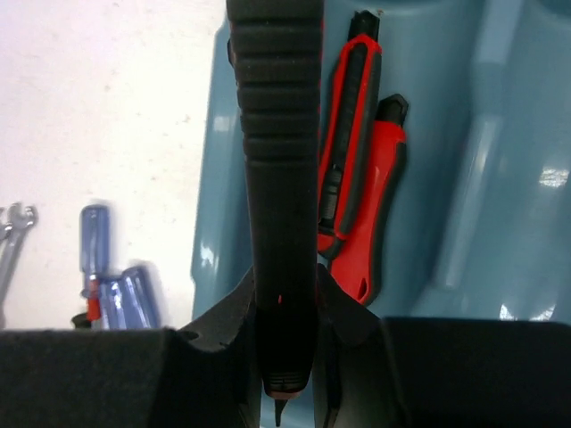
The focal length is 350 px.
Q1. Along the tool's pointing axis, how far past the tip is the teal tray located at column 212, row 223 (cm)?
A1. Still 4.2 cm.

Q2. Is the target, the teal tray located at column 212, row 223, left or right of where the fingers are?
A2. Looks like left.

